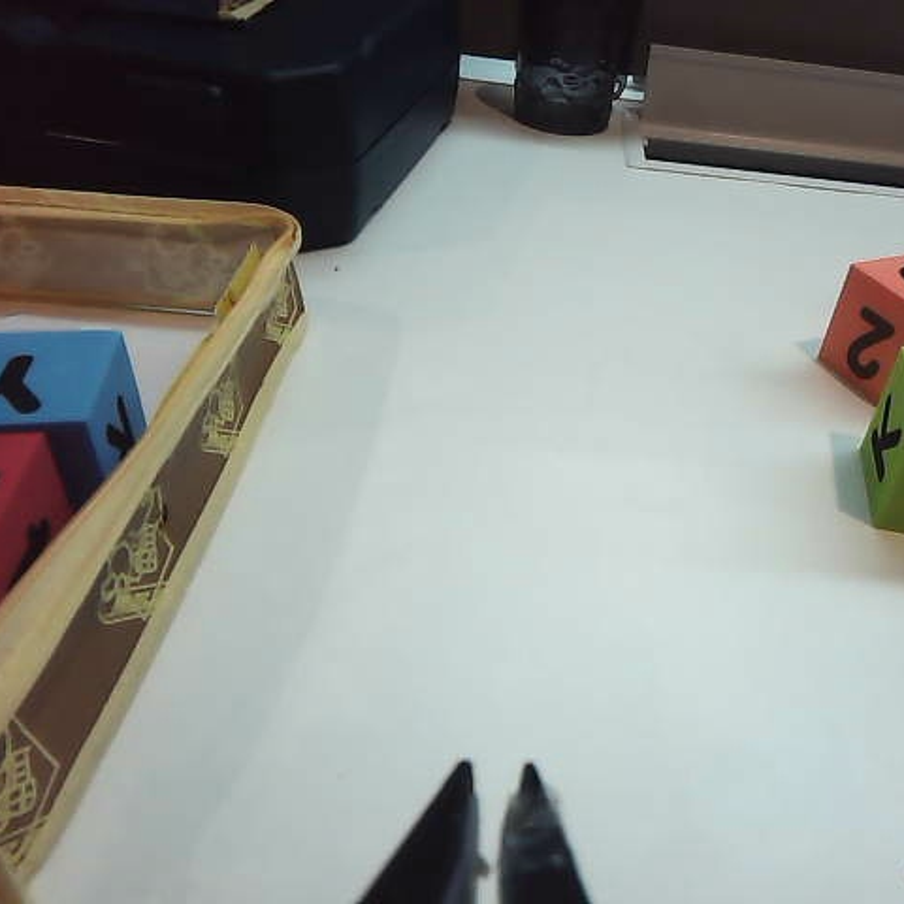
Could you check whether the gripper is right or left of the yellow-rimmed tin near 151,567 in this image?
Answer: Right
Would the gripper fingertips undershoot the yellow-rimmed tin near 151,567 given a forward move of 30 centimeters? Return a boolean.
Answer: False
